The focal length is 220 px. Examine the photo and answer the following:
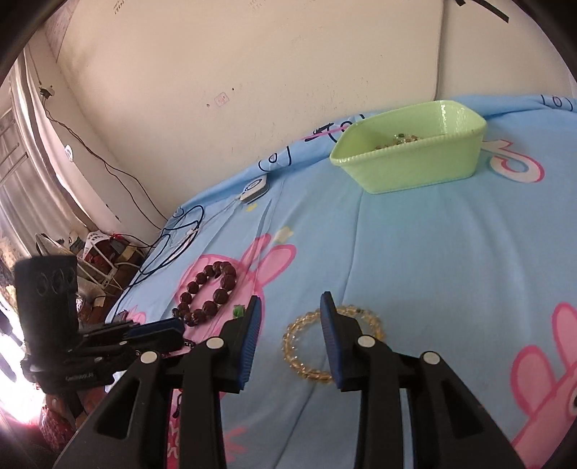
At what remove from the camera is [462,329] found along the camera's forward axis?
0.090 meters

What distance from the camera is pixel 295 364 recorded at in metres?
0.134

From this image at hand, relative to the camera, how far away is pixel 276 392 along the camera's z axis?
0.125m

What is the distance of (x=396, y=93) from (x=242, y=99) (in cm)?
29.1

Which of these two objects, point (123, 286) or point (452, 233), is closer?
point (452, 233)

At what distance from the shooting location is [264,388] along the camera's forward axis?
0.131m

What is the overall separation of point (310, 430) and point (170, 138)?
2.144ft

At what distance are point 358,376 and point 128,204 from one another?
90.4 cm

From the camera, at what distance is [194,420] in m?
0.042

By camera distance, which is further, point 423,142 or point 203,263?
point 203,263

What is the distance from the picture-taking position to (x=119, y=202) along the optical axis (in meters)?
0.642

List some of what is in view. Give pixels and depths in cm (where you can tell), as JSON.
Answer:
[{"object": "blue cartoon bedspread", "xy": [414, 252], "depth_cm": 14.7}, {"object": "white charger puck", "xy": [254, 189], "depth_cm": 41.8}, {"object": "gold bead bracelet", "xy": [307, 360]}, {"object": "light green tub", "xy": [414, 152], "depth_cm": 15.9}, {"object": "brown bead bracelet", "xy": [209, 288]}]

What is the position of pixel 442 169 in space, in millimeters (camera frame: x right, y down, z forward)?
(142, -73, 163)

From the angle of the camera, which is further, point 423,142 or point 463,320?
point 423,142

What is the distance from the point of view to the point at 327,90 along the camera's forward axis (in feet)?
1.019

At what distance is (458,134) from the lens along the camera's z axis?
12.7 centimetres

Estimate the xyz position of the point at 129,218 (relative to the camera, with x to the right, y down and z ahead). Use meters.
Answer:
(-0.614, -0.110, 0.678)

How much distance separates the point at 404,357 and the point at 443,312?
0.058 metres
